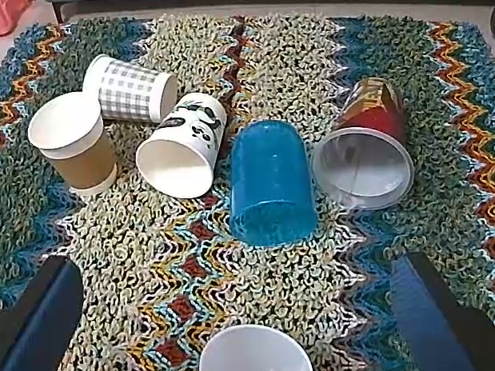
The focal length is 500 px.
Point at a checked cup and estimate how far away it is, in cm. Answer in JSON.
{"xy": [132, 88], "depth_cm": 49.3}
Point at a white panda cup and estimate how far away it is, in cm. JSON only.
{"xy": [184, 144], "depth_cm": 41.8}
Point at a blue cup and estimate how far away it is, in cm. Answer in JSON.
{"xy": [272, 181], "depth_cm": 39.0}
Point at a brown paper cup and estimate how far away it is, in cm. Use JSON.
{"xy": [72, 144], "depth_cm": 41.2}
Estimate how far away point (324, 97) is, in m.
0.54
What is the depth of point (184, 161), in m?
0.44
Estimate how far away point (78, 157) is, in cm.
42.6
